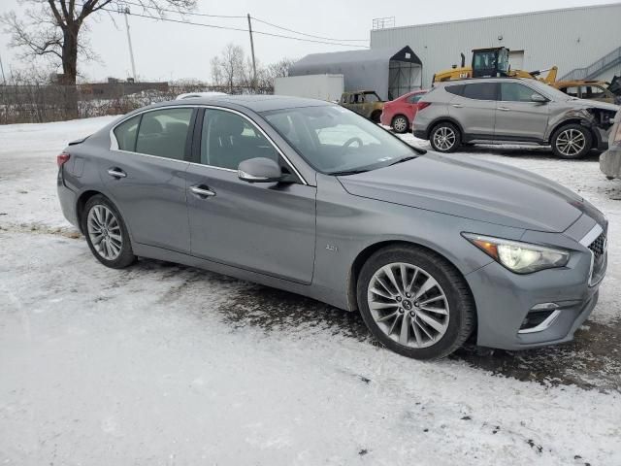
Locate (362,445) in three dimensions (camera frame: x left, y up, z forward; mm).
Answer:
(-235, -961, 2250)

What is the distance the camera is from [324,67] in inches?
1499

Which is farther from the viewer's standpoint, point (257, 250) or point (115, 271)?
point (115, 271)

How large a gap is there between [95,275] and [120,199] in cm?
77

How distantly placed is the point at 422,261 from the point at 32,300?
304 cm

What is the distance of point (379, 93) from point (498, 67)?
16.0 meters

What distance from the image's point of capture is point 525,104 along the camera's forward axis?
32.1 ft

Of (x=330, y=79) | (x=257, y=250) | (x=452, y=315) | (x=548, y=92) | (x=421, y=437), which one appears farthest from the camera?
(x=330, y=79)

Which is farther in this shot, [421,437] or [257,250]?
[257,250]

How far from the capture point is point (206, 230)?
3.64 m

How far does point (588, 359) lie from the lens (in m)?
2.89

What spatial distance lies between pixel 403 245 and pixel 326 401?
95 centimetres

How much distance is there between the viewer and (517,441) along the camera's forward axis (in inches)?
88.5

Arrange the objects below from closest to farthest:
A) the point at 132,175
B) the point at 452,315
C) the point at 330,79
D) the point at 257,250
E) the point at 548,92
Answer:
the point at 452,315, the point at 257,250, the point at 132,175, the point at 548,92, the point at 330,79

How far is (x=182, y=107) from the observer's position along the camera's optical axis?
3.95m

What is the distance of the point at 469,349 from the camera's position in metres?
3.04

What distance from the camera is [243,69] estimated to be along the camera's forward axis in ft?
234

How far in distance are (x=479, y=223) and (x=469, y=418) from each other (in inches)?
38.9

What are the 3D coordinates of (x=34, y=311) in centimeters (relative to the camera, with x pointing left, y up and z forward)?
(206, -58, 370)

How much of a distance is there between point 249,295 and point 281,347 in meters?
0.87

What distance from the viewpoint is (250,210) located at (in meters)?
3.36

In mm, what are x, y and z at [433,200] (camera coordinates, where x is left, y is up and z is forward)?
(-696, 184, 2814)

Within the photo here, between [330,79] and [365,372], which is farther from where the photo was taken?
[330,79]
